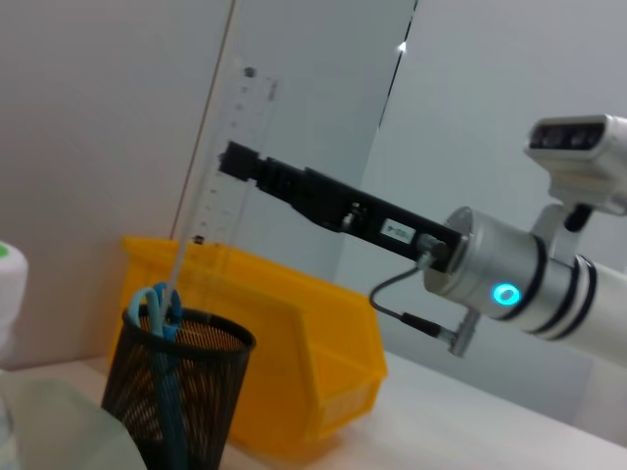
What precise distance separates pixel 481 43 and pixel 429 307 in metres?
0.40

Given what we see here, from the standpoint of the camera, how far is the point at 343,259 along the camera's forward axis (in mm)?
953

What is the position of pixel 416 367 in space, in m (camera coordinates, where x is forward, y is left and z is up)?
(0.835, -0.153, -0.183)

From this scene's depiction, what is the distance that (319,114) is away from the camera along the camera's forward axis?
756 mm

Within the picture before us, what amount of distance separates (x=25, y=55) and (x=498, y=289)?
34.8cm

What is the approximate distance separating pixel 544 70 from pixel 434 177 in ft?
0.70

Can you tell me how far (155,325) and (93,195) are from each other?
0.565 ft

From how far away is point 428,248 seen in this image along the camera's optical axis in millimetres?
371

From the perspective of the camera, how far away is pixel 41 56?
417mm

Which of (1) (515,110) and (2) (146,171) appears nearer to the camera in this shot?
(2) (146,171)

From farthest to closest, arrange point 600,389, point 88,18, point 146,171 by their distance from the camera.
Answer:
point 600,389
point 146,171
point 88,18

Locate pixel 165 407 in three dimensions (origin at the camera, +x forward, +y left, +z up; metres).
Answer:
(0.333, 0.079, -0.095)

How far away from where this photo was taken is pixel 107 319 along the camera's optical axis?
21.60 inches

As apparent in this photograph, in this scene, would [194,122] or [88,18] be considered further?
[194,122]

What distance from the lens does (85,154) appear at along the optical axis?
473mm

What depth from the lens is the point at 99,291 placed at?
530mm

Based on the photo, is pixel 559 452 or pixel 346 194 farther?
pixel 559 452

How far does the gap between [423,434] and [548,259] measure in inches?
11.08

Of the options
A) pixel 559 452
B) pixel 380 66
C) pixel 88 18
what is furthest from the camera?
pixel 380 66

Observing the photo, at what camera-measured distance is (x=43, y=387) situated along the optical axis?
1.135 ft

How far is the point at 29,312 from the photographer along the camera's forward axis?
47.4 centimetres

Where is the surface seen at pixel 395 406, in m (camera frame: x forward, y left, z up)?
(0.649, -0.095, -0.184)

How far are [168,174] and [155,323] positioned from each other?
0.730 feet
